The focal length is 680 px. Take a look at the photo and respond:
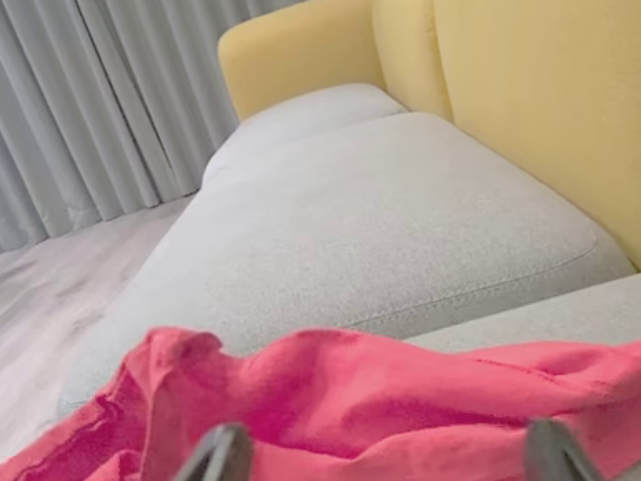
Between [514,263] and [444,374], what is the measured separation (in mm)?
361

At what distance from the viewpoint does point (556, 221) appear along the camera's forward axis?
2.100 ft

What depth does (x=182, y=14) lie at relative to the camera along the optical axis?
11.670ft

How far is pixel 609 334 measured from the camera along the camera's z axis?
34.9 cm

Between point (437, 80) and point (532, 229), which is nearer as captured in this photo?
point (532, 229)

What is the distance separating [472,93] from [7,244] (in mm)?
3193

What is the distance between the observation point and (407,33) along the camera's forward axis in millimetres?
1829

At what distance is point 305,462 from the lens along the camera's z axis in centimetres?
22.6

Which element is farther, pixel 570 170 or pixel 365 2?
pixel 365 2

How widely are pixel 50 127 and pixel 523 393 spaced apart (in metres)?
3.756

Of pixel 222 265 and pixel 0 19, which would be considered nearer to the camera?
pixel 222 265

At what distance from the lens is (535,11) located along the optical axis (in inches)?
31.83

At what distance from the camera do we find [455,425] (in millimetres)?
229

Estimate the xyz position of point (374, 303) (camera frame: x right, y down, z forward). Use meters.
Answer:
(0.046, 0.055, 0.590)

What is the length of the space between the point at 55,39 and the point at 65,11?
0.133 metres

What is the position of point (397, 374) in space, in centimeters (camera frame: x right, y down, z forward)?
(3.0, 5.2, 26.0)

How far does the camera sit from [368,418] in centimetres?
25.7

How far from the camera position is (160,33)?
3577 mm

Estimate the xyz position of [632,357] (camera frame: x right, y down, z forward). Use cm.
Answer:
(11.8, 4.3, 24.6)

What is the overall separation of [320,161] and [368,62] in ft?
5.522

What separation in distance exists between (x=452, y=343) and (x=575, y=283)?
8.87 inches

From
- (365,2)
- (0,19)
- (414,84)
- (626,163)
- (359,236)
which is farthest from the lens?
(0,19)

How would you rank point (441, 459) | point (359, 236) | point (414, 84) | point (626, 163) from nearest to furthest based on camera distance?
point (441, 459)
point (626, 163)
point (359, 236)
point (414, 84)
